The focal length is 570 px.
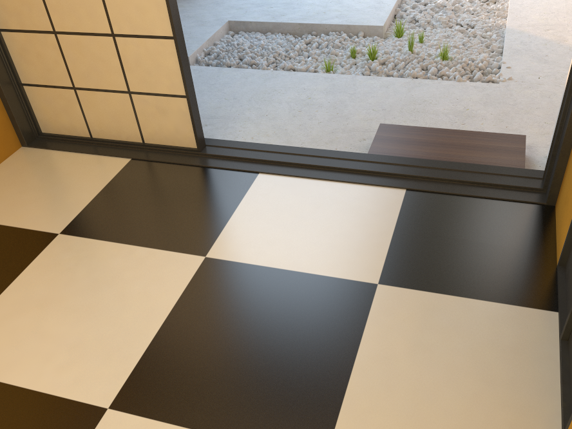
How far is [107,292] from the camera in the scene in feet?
6.73

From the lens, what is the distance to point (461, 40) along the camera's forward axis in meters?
4.05

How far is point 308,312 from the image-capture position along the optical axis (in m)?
1.88

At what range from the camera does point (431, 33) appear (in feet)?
13.8

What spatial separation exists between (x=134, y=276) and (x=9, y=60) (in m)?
1.40

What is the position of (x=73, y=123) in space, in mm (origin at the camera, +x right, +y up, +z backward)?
(-1069, 450, -2942)

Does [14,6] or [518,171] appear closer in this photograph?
[518,171]

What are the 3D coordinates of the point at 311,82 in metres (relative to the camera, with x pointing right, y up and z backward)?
(0.16, 0.82, -3.66)

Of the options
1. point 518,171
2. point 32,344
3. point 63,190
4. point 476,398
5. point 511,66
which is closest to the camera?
point 476,398

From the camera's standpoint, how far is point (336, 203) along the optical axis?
2.37 metres

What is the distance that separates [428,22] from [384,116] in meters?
1.49

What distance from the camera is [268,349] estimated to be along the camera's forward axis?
5.80 ft

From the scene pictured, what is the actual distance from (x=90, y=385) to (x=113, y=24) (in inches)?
61.4

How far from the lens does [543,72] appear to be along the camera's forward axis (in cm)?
350

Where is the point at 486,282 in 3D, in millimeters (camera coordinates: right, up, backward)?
(688, -233, -1924)

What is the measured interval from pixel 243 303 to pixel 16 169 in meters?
1.55

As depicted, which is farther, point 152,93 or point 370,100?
point 370,100

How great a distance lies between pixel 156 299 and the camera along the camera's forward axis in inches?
78.5

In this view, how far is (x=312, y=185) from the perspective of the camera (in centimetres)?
249

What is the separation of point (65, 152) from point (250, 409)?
1.86 m

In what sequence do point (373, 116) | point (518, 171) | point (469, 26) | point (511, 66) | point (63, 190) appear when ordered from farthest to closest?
1. point (469, 26)
2. point (511, 66)
3. point (373, 116)
4. point (63, 190)
5. point (518, 171)

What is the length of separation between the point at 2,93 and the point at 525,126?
2616 mm

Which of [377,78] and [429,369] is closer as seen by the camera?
[429,369]
